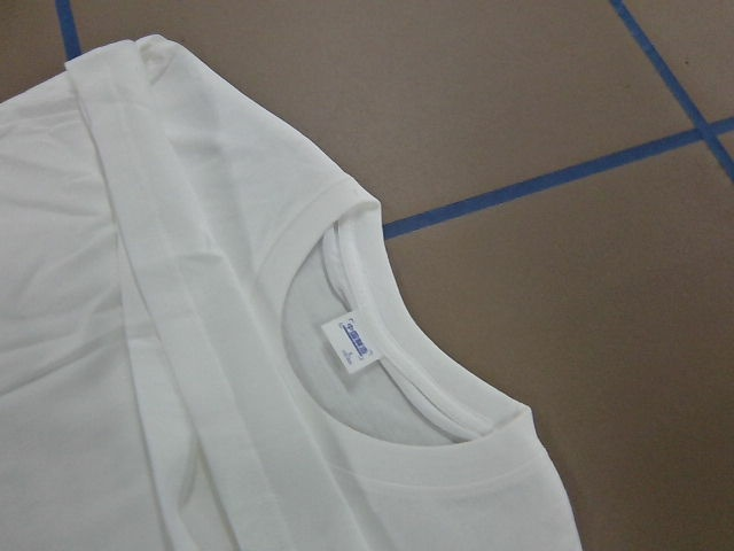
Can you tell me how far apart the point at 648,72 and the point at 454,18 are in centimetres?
14.6

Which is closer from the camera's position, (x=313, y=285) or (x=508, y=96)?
(x=313, y=285)

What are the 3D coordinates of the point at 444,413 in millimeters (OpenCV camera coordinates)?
(40, 74, 280)

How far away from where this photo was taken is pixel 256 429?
0.899 ft

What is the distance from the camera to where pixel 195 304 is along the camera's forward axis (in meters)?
0.299

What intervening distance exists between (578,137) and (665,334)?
0.141 m

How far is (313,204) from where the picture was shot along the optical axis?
324mm

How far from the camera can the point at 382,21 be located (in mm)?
390

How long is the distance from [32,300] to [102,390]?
7.0 cm

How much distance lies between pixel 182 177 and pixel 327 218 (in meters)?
0.096

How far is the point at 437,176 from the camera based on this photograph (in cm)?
34.2

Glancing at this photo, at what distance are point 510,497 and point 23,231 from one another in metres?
0.311

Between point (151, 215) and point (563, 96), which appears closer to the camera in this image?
point (151, 215)

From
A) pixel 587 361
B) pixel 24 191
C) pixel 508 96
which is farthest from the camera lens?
pixel 508 96

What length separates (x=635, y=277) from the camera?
1.061ft

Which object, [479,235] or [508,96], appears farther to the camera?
[508,96]

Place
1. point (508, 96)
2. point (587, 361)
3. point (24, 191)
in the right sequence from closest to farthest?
1. point (587, 361)
2. point (24, 191)
3. point (508, 96)

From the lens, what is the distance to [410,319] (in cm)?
29.9

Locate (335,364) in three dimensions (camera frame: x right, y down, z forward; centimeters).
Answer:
(-1.8, 4.9, 28.8)

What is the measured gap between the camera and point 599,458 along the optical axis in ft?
0.924

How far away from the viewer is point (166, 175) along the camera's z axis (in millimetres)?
332

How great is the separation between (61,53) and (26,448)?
0.857 feet

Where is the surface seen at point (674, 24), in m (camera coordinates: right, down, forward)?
(0.235, -0.191, 0.404)
